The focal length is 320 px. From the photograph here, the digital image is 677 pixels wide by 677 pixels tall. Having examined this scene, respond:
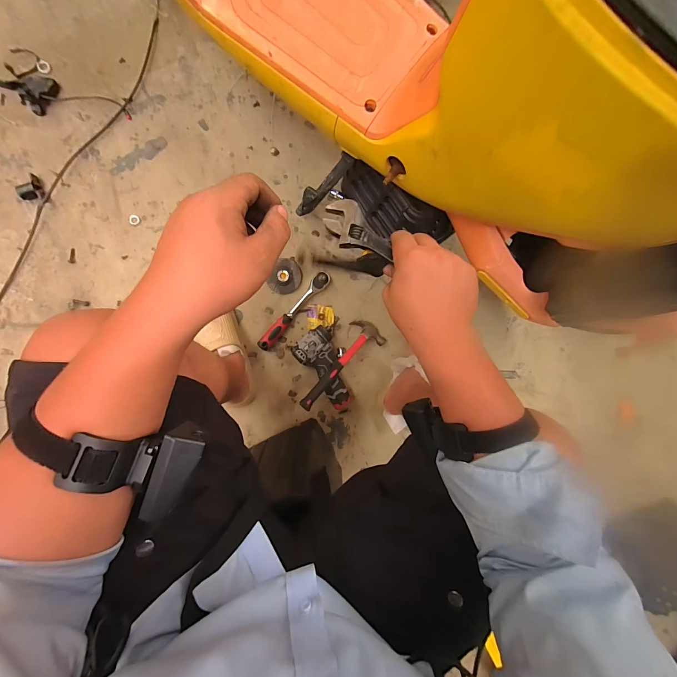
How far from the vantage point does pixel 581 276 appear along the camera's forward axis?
529mm

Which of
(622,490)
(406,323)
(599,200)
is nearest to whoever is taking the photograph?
(406,323)

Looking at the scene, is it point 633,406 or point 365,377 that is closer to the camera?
point 365,377

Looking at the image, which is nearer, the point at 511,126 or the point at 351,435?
the point at 511,126

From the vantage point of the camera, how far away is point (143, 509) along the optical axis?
236 millimetres

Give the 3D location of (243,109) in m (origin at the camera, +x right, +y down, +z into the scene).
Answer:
(-0.244, -0.587, 0.813)

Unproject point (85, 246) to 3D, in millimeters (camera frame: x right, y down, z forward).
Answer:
(-613, -221, 765)

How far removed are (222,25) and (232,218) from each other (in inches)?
21.84

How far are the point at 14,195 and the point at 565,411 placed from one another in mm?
1733

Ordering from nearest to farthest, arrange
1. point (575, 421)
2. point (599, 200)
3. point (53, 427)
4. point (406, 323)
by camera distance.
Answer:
point (53, 427)
point (406, 323)
point (599, 200)
point (575, 421)

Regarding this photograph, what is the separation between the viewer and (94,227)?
30.18 inches

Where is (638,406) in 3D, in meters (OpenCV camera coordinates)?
(1.190, 0.268, 1.256)

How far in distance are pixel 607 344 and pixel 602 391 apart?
0.699ft

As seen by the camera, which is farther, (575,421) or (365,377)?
(575,421)

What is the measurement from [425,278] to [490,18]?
242 millimetres

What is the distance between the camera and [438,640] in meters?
0.331

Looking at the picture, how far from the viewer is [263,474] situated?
64.8 cm

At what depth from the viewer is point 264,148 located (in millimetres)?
824

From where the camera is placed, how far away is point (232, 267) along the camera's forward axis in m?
0.221

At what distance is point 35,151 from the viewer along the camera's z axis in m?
0.750

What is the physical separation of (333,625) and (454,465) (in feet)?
0.537

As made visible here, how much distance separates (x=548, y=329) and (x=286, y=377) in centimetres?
85.9

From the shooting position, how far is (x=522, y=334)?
101.1 centimetres
